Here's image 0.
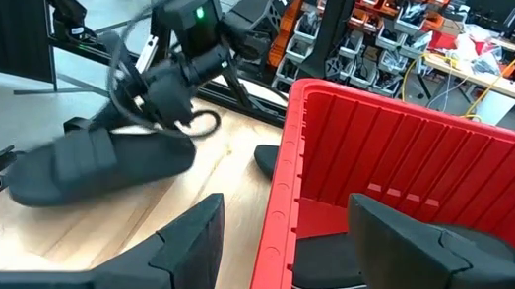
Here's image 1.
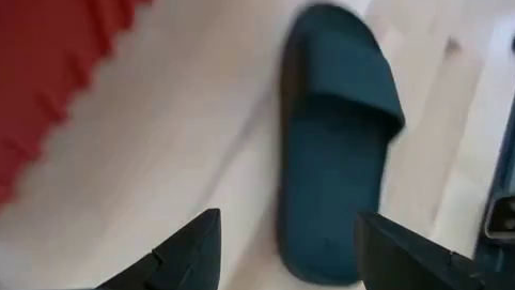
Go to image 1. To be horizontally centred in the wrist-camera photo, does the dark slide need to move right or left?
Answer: left
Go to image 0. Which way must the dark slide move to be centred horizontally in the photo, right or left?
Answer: right
